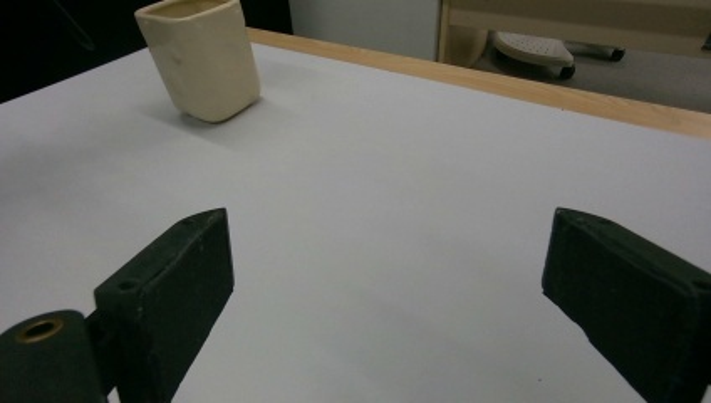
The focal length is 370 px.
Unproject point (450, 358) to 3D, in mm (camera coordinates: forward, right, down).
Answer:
(194, 51, 84)

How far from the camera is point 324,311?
0.719 ft

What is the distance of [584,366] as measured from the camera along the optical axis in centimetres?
18.6

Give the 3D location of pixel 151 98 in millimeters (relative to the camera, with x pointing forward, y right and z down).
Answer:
(453, -254, -128)

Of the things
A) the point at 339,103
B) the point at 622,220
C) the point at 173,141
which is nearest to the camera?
the point at 622,220

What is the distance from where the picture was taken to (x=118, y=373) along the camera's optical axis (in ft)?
0.206

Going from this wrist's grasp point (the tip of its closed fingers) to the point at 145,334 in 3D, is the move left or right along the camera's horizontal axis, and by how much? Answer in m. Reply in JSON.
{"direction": "left", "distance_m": 0.044}

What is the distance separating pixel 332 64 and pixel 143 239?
0.326 meters

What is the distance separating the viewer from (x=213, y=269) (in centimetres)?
8.5

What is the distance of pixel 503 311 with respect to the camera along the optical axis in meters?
0.211

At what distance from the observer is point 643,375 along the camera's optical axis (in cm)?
7.0

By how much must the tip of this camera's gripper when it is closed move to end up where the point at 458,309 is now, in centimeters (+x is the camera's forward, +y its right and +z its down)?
(10.1, 5.2, 5.7)

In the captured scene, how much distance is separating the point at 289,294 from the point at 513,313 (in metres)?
0.135

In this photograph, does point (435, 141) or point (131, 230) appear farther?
point (435, 141)

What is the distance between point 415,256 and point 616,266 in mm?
173

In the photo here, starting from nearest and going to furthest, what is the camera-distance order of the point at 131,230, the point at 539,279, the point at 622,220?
1. the point at 539,279
2. the point at 622,220
3. the point at 131,230

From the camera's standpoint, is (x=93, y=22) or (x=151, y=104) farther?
(x=93, y=22)

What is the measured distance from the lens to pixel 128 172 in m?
0.338

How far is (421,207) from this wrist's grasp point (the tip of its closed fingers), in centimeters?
17.2

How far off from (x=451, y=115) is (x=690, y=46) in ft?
3.909

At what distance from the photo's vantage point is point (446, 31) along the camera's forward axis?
4.709 ft

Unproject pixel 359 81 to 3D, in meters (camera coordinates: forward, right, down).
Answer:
(0.444, 0.006, -0.146)

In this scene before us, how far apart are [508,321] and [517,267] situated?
1.58 inches

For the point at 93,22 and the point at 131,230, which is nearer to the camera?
the point at 131,230

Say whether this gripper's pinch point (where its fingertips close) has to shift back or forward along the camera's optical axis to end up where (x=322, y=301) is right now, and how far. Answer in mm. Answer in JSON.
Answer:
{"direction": "forward", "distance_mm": 112}

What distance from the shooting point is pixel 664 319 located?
0.210 feet

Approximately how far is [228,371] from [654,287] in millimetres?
195
